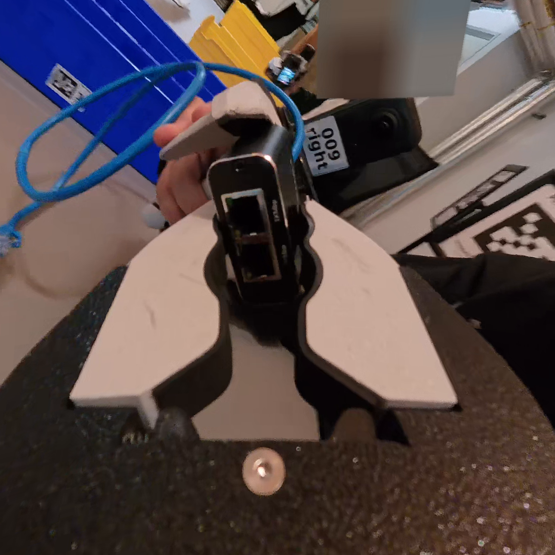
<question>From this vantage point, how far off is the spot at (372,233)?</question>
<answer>4.027 m or so.</answer>
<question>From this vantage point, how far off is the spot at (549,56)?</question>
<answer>3.041 m or so.</answer>
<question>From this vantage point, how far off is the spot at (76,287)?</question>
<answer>0.280 m or so.</answer>
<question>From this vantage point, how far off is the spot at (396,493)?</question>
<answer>0.052 m or so.</answer>
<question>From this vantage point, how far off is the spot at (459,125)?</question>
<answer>3.776 m or so.</answer>
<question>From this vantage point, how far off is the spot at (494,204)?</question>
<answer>0.833 m or so.</answer>
